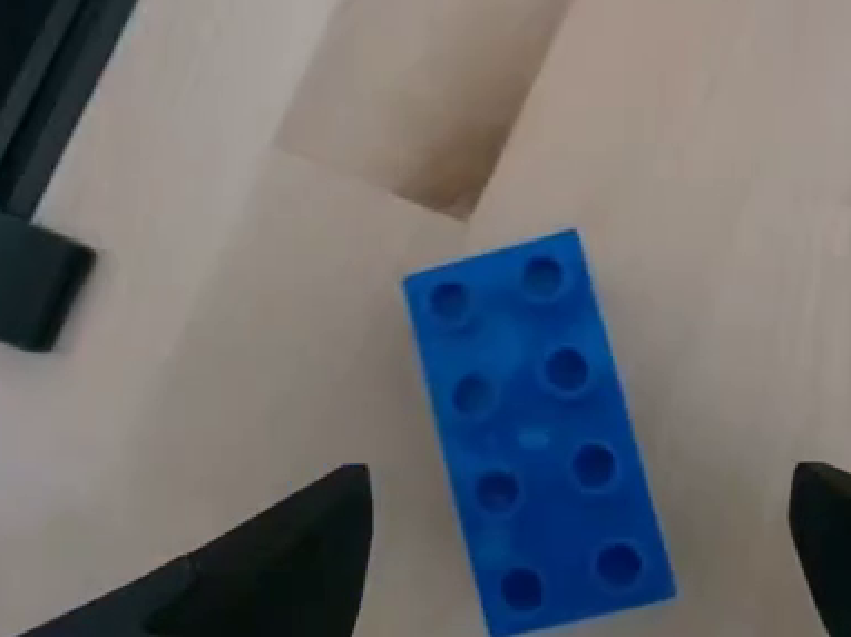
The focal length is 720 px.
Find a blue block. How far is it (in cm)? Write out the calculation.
Position in the image: (558, 520)
Edge pixels: (488, 254), (584, 618)
Size in the image = √((584 - 488)² + (618 - 254)²) = 376 px
Real size ≈ 6.5 cm
Depth = focal length × real size / size in the image = 720 × 6.5 / 376 = 12.4 cm
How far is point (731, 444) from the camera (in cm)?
14.1
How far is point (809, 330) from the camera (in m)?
0.141
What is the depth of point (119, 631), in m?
0.059
